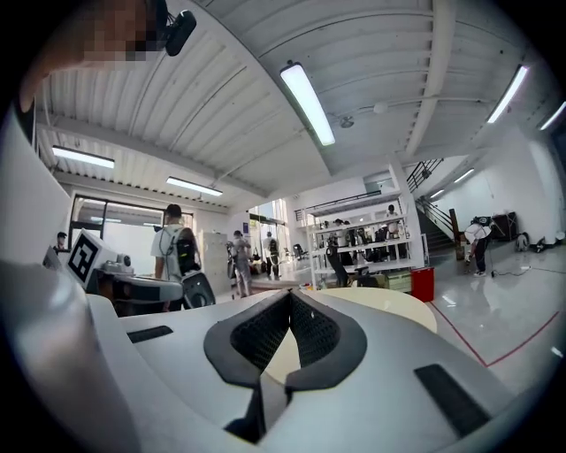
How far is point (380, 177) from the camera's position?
721.8 cm

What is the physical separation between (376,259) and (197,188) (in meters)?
4.082

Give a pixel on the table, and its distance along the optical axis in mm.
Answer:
[399,308], 542 mm

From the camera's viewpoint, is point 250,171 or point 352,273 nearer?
point 352,273

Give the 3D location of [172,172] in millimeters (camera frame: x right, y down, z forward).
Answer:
(-2446, -1129, 2174)

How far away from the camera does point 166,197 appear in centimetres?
289.2

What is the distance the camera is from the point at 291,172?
9.733 ft

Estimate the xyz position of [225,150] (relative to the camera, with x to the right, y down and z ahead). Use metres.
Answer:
(-1.077, -1.280, 1.984)

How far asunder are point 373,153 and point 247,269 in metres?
3.831

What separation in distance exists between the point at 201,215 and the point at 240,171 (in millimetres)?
2394

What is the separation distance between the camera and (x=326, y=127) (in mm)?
1390

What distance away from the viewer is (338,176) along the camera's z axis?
2.942 m

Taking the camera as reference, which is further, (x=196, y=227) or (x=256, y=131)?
(x=196, y=227)

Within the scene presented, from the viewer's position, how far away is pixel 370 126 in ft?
5.550

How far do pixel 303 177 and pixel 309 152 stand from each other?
3.078ft

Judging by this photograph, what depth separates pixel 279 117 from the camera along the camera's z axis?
4.953 ft

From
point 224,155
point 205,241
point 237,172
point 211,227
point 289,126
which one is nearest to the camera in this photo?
point 289,126

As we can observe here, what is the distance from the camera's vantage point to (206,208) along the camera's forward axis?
3.997 meters
